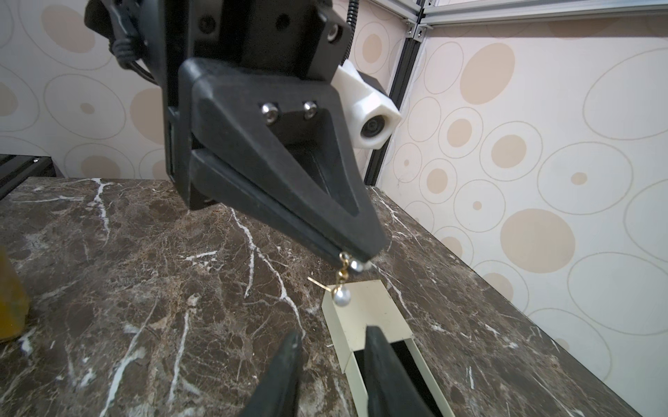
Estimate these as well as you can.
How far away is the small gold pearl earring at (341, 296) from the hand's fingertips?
1.8 cm

